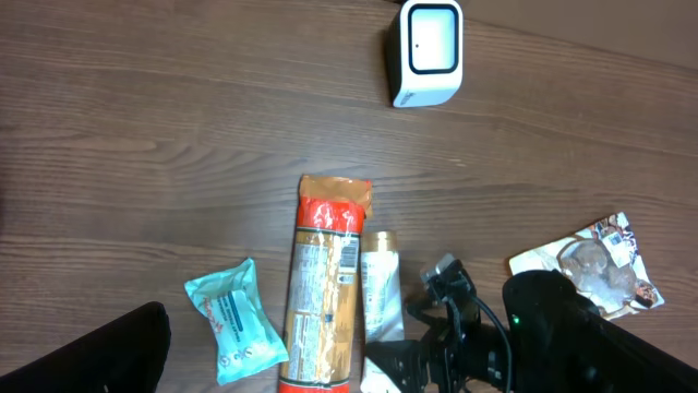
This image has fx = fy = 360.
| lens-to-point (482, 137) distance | 54.5 cm. |
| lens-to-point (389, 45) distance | 49.6 cm. |
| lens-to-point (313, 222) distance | 44.5 cm. |
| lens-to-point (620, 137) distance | 61.1 cm. |
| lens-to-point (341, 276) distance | 44.3 cm. |
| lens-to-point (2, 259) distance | 38.4 cm. |
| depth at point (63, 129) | 41.1 cm. |
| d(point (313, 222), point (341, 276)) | 7.7 cm. |
